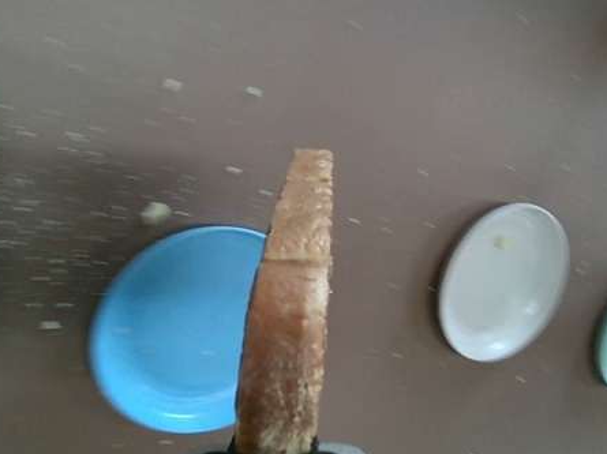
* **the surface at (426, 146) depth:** 54cm
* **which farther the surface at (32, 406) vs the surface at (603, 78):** The surface at (603, 78)
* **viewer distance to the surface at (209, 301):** 48cm
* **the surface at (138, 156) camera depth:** 42cm
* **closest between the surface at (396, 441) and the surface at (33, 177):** The surface at (33, 177)
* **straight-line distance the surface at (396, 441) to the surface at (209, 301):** 32cm
